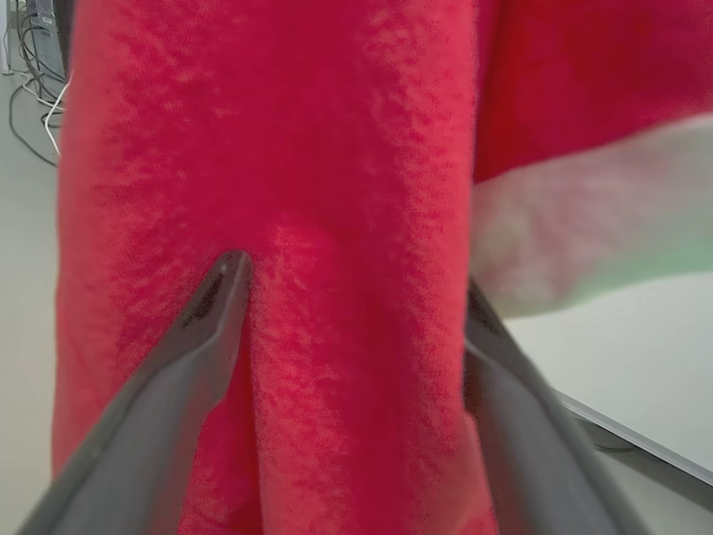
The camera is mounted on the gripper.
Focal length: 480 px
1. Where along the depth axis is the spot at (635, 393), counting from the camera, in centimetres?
about 60 cm
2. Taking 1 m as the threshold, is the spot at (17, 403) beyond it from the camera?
no
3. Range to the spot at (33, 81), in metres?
about 1.58 m
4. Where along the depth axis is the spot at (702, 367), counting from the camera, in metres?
about 0.54 m
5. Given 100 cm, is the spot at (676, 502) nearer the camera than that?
yes
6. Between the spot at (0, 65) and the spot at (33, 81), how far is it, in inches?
about 6 in
